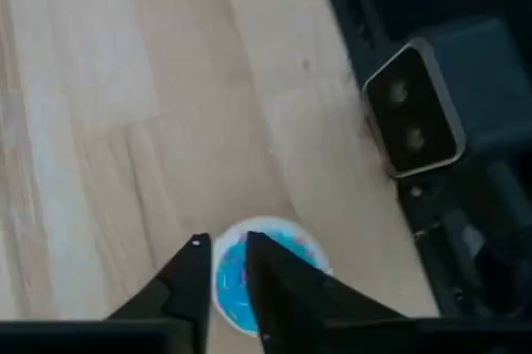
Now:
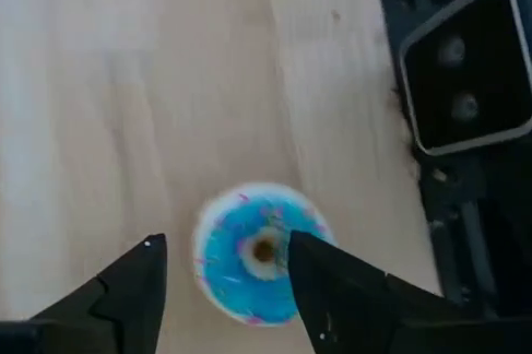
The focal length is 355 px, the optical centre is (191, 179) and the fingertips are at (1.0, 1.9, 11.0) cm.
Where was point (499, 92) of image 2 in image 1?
[435, 127]
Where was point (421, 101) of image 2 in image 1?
[384, 132]
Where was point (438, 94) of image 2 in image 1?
[394, 127]
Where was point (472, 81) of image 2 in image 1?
[416, 117]
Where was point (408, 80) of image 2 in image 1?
[373, 113]
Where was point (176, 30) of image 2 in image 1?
[174, 95]
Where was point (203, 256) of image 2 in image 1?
[217, 286]
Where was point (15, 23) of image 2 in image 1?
[45, 109]
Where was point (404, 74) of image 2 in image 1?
[370, 109]
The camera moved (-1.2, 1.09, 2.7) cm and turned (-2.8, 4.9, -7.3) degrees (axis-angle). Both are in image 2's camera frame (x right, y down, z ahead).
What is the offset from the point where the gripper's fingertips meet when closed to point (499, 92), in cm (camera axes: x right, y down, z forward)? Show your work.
Same point in image 1: (435, 127)
Lens distortion: small
Without the rotation = (435, 127) rotated by (2.8, -4.9, 7.3) degrees = (399, 141)
Parallax in x = 399 - 499 = -100 px
Pixels from centre = 399 - 191 = 208 px
Depth = (focal length * move right - pixels from centre * move ahead) / parallax = (355 * (-1.2) - 208 * 2.7) / (-100) = (-426 - 561.6) / (-100) = -987.6 / (-100) = 9.9 cm
Right of the camera ≈ 8.7 cm
Down from the camera ≈ -2.5 cm
From the fingertips = (right, down, depth) - fingertips = (8.7, -2.5, 9.9) - (1.0, 1.9, 11.0) = (7.7, -4.4, -1.1) cm
Between the fingers? no
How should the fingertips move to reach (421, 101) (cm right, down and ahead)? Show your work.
Same point in image 1: (384, 132)
Lens distortion: small
Without the rotation = (384, 132) rotated by (2.8, -4.9, 7.3) degrees = (353, 139)
Parallax in x = 353 - 421 = -68 px
Pixels from centre = 353 - 191 = 162 px
Depth = (focal length * move right - pixels from centre * move ahead) / parallax = (355 * (-1.2) - 162 * 2.7) / (-68) = (-426 - 437.4) / (-68) = -863.4 / (-68) = 12.7 cm
Right of the camera = (x - centre x) * depth / focal length = (421 - 191) * 12.7 / 355 = 8.2 cm
Down from the camera = (y - centre y) * depth / focal length = (101 - 179) * 12.7 / 355 = -2.8 cm
From the fingertips = (right, down, depth) - fingertips = (8.2, -2.8, 12.7) - (1.0, 1.9, 11.0) = (7.2, -4.7, 1.7) cm
Between the fingers? no
